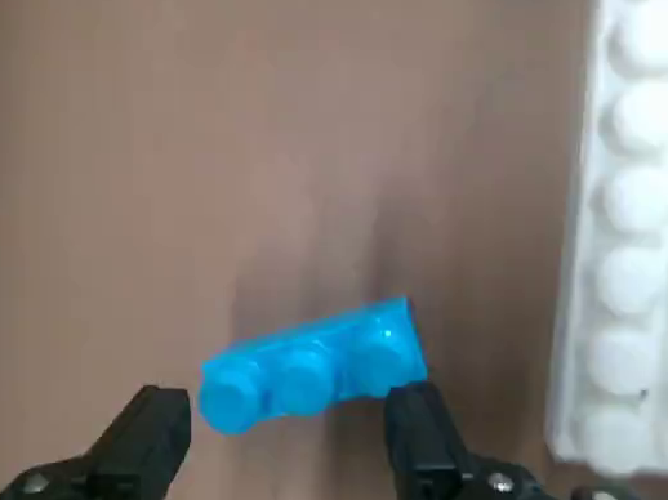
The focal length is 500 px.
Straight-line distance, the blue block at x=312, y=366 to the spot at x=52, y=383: 0.17 m.
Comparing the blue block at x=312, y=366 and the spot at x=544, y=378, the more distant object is the spot at x=544, y=378.
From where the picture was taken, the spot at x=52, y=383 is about 0.28 m away.
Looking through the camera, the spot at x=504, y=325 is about 0.24 m away.
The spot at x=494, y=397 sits 0.24 m from the camera.
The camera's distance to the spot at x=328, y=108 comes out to 0.25 m.
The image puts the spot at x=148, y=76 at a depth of 0.26 m.
